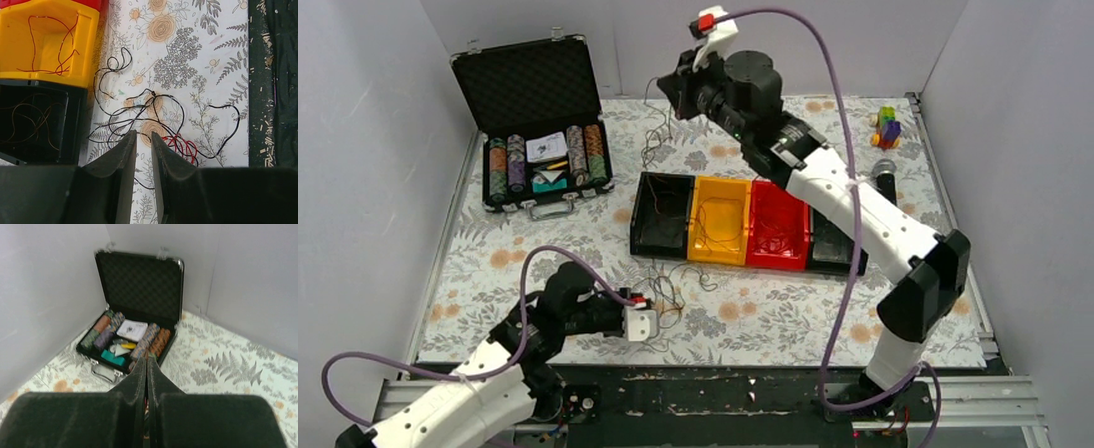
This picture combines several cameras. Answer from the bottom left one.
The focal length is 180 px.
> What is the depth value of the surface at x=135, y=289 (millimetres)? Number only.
604
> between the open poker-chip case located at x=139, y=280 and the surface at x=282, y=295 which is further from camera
open poker-chip case located at x=139, y=280
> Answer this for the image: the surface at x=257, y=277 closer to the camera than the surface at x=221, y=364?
yes
